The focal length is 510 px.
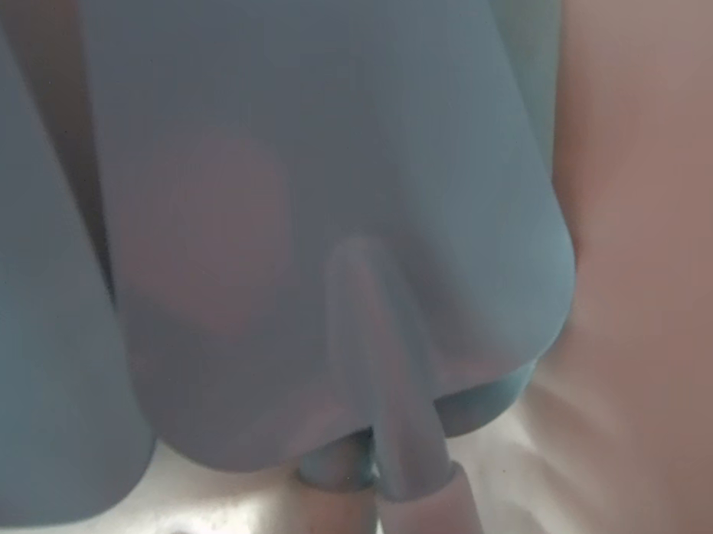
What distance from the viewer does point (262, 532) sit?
11.0 centimetres

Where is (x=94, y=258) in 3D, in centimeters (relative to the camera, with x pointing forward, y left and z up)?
(8.6, 3.7, 0.1)

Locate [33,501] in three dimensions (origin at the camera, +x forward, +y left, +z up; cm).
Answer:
(8.8, 4.7, -3.3)

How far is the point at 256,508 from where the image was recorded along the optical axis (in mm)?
109

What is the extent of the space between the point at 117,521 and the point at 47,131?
0.064 m

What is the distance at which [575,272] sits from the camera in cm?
9.2

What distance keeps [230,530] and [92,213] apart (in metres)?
0.062

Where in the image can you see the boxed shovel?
[294,163]

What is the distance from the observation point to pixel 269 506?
10.9 cm

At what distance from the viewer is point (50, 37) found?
9.0cm

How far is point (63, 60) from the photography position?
0.298 ft

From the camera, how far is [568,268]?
9.1 cm

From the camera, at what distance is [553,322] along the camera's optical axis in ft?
0.303
